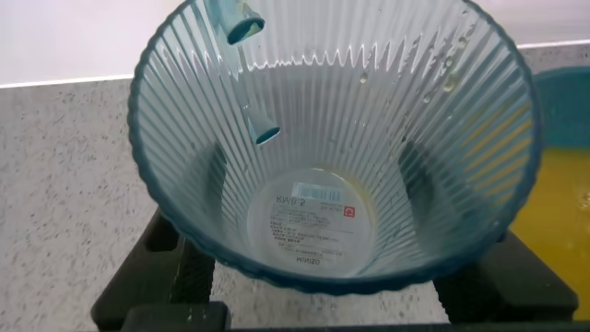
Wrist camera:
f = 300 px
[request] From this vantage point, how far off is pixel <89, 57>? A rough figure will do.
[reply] 32 centimeters
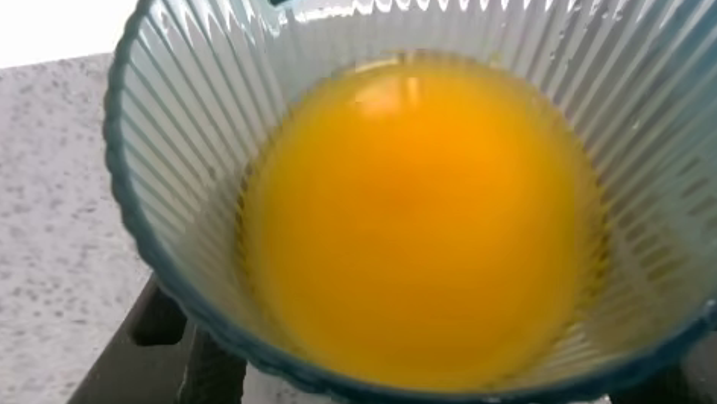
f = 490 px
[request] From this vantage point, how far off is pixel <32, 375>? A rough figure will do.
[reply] 20 centimeters
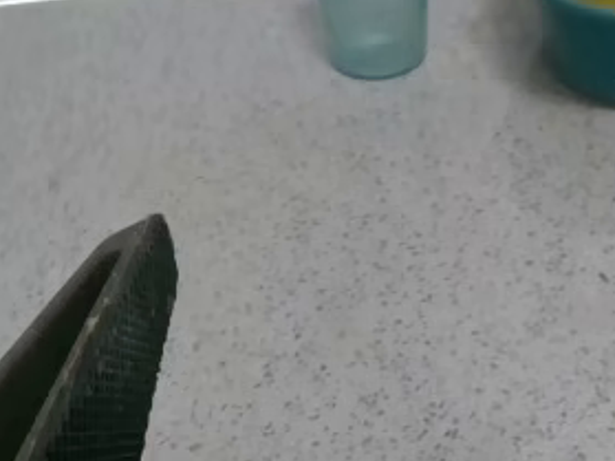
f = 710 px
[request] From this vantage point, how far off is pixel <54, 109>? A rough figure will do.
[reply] 54 centimeters
